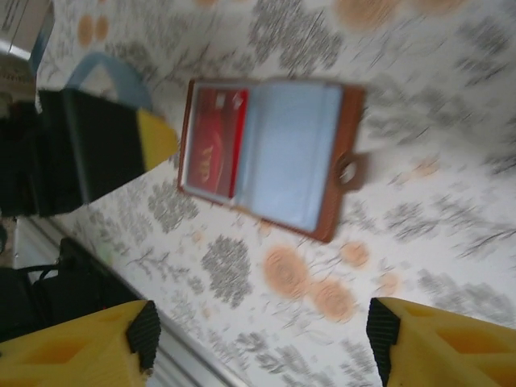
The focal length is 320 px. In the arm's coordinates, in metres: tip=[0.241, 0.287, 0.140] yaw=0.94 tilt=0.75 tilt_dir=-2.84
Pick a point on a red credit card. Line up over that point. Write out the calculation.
Red credit card: pixel (221, 108)
Going straight down, the gripper lands at: (384, 244)
Error right in the image ~ -0.120 m
Error up in the image ~ 0.100 m
Image right, in the arm's axes = (cos(yaw), sin(yaw)) = (cos(0.94), sin(0.94)) = (0.590, 0.808)
Image up, in the arm's axes = (-sin(yaw), cos(yaw)) = (-0.808, 0.590)
Move = error right * image right + error up * image up = -0.120 * (0.590, 0.808) + 0.100 * (-0.808, 0.590) = (-0.152, -0.038) m
Target = tip + move = (0.241, 0.287) + (-0.152, -0.038) = (0.089, 0.249) m
Length of the move = sqrt((-0.152)**2 + (-0.038)**2) = 0.157 m
Lined up already (within 0.02 m)? 0.157 >= 0.02, so no
